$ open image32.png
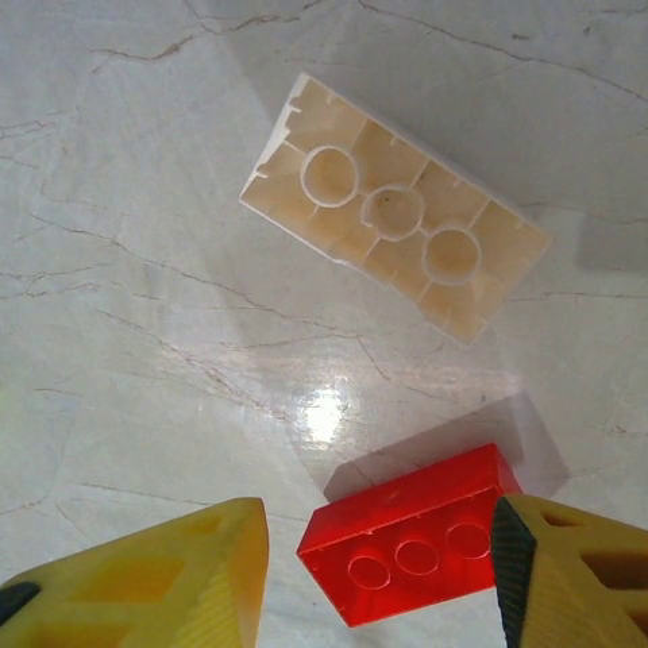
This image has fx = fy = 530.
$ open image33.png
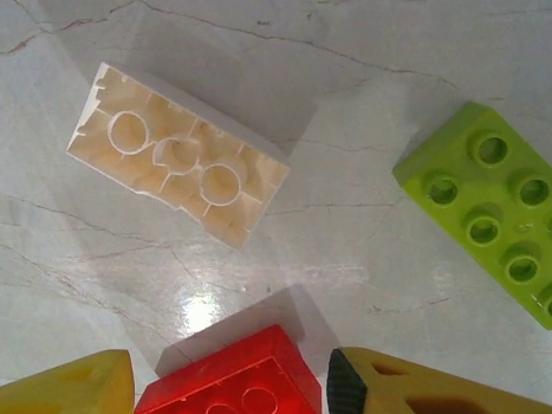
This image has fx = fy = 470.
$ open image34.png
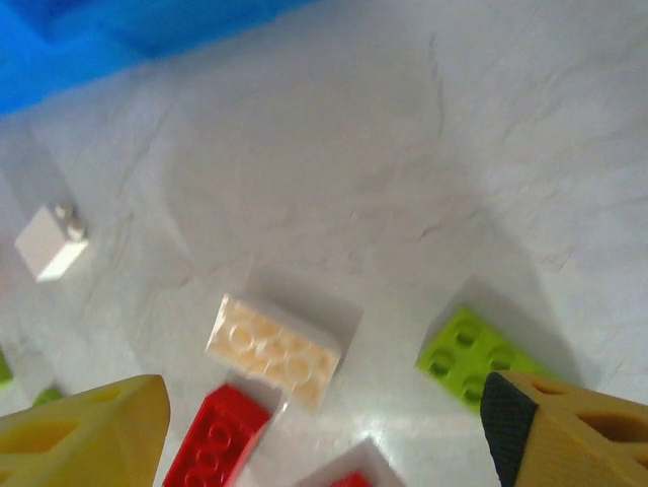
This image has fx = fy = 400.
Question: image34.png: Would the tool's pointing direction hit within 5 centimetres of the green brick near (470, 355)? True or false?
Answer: false

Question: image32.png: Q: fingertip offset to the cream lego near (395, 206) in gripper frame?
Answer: 0.4 centimetres right, 4.3 centimetres up and 5.3 centimetres forward, relative to the hand.

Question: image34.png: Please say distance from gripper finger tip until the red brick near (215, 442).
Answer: My estimate: 14.0 centimetres.

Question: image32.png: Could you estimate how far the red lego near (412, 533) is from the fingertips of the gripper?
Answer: My estimate: 6.0 centimetres.

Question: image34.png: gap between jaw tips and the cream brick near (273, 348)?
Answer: Around 10.2 centimetres to the cream brick near (273, 348).

